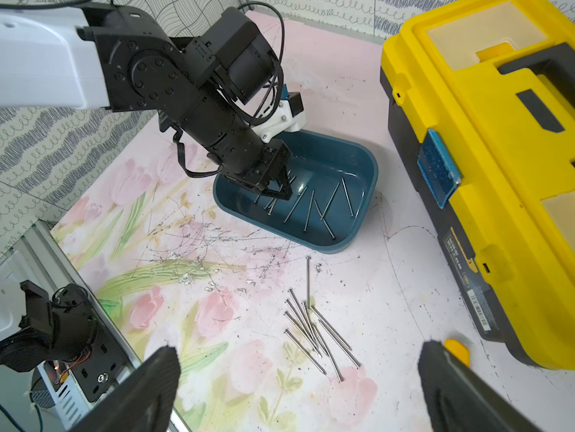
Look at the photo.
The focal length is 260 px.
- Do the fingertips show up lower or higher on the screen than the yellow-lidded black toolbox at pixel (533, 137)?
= lower
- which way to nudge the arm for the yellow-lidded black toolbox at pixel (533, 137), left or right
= right
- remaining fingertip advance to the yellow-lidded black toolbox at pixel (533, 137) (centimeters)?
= 16.3
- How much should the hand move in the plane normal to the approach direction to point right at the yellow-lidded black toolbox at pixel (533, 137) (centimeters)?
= 20.0 right, then 3.7 up
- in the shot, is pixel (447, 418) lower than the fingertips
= yes
